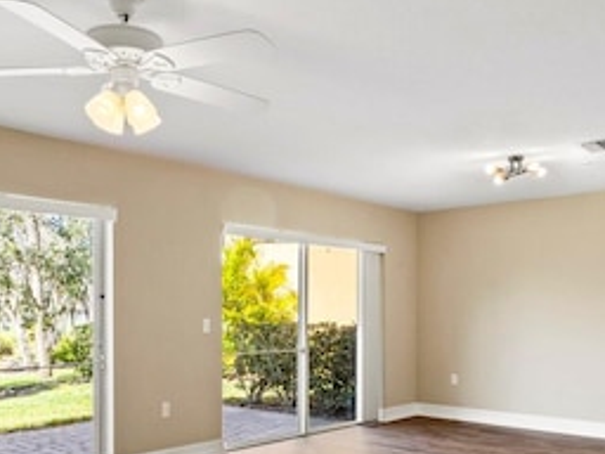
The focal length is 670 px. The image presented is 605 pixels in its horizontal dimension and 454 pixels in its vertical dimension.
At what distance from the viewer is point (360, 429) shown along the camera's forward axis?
24.0 feet

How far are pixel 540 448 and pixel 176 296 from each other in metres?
3.79

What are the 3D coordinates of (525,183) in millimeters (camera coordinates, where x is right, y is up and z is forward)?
(2210, 392, 6837)

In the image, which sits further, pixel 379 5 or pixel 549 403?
pixel 549 403

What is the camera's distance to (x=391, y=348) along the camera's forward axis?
8.09 m

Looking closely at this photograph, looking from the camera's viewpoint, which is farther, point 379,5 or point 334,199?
point 334,199

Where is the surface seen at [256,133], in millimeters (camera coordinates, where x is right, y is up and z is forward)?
(-345, 646, 4942)

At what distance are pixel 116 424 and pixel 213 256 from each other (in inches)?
68.7

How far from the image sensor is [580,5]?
2.98m

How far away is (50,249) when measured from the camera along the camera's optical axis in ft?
16.6

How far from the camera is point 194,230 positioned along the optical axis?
19.5 feet

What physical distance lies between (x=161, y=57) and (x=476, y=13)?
136 cm

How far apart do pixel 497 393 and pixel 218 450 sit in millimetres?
3585

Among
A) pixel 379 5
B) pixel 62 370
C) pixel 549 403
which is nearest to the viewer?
pixel 379 5

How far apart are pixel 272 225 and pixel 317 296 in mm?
1183

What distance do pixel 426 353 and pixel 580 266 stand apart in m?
2.18

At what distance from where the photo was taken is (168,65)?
2953mm

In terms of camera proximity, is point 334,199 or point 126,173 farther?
point 334,199

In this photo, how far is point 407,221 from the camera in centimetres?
858

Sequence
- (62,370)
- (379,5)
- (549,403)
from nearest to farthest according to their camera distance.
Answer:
(379,5)
(62,370)
(549,403)

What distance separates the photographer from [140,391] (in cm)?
532

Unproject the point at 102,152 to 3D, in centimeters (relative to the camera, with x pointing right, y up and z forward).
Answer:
(-159, 56, 534)

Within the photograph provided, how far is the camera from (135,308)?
539 cm
